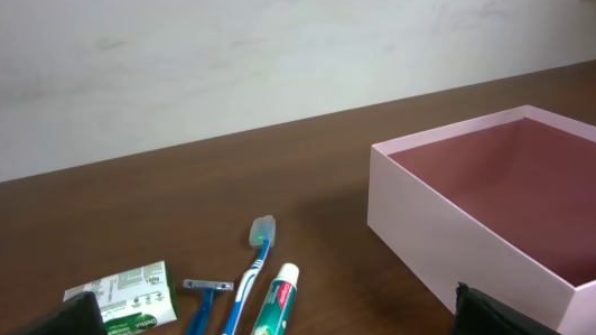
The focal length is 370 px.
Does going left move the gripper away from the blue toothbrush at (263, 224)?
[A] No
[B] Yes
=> A
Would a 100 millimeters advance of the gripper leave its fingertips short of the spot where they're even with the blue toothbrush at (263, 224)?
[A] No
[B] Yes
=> B
